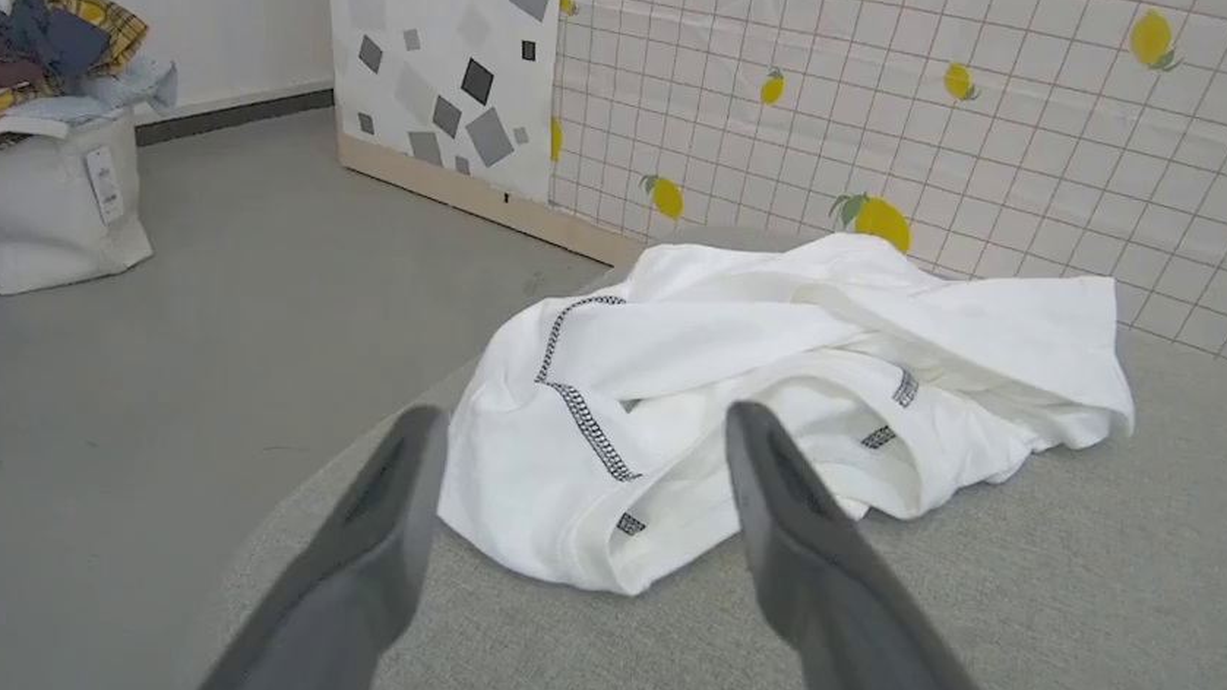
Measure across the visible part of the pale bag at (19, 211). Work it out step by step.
Actual size ≈ 20.8 cm
Edges: (5, 150), (37, 288)
Size in pixels = √((37 - 5)² + (288 - 150)²) = 142 px
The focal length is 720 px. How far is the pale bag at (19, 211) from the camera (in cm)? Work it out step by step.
Distance from the camera = focal length · actual size / size in pixels = 720 · 20.8 / 142 = 105.5 cm
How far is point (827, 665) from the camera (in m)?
0.070
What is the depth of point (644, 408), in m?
0.314
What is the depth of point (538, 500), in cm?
28.4
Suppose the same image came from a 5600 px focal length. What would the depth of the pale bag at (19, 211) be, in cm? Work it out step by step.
Distance from the camera = focal length · actual size / size in pixels = 5600 · 20.8 / 142 = 820.3 cm
